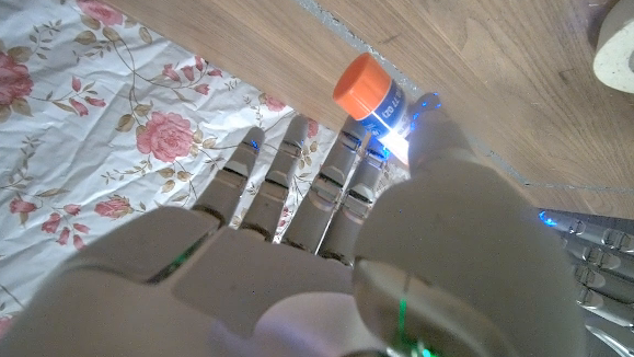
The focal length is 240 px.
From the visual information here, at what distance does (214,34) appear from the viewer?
0.344 metres

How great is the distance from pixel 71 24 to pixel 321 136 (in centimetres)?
43.0

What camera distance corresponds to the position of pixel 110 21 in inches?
14.43

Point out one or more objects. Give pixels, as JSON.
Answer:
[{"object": "glue stick", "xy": [368, 93]}, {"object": "tape roll", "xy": [631, 36]}]

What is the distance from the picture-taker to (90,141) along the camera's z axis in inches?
14.19

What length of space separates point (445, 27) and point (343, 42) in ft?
0.339

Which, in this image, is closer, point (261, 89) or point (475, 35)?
point (475, 35)

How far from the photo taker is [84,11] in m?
0.352

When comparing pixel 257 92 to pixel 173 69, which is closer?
pixel 173 69

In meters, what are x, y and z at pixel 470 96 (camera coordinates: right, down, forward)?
(0.188, -0.092, 0.309)

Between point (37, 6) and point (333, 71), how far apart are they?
40.4 centimetres

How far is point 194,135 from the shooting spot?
0.432m

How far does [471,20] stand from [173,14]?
351 mm

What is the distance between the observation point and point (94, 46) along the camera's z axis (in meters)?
0.359

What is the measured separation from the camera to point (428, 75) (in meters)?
0.292

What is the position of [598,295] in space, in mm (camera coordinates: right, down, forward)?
(269, 104, 238)

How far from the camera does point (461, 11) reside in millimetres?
207

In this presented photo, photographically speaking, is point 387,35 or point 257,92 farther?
point 257,92
